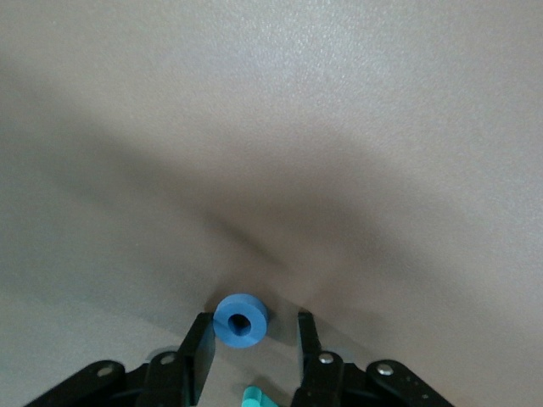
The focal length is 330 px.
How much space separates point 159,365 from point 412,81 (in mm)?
138

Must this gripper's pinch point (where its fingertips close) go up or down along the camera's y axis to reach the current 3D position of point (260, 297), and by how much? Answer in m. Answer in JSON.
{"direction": "up", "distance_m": 0.020}

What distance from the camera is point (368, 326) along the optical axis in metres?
0.154

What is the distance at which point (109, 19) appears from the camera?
124mm

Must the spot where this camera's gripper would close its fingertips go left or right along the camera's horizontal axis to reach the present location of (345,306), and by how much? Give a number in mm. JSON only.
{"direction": "right", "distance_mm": 44}

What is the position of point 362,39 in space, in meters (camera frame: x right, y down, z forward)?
(0.033, -0.062, 0.122)

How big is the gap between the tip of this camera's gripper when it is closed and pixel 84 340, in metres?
0.086

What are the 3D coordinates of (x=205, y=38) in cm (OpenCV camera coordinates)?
(-2.6, -6.4, 12.4)

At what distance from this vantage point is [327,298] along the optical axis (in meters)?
0.151

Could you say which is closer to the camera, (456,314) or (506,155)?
(506,155)

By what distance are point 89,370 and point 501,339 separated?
0.569ft

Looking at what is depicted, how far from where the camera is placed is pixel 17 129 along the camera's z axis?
13.7 centimetres

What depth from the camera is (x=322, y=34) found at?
0.400 feet

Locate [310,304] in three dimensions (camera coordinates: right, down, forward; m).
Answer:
(0.017, 0.045, 0.153)

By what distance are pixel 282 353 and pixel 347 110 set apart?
117 millimetres

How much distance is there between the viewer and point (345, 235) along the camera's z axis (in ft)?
0.468

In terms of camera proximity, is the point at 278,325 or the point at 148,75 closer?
the point at 148,75

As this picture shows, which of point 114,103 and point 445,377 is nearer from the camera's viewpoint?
point 114,103

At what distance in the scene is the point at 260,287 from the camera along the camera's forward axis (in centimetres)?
15.1

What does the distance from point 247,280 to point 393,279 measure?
0.216ft

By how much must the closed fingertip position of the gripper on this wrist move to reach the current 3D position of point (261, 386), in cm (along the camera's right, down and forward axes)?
(0.4, 2.9, 0.3)

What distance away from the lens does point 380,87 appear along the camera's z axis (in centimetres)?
12.6

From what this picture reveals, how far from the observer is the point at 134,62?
5.03 inches

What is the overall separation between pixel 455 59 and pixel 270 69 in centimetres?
6.9

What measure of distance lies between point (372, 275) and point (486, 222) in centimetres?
5.3
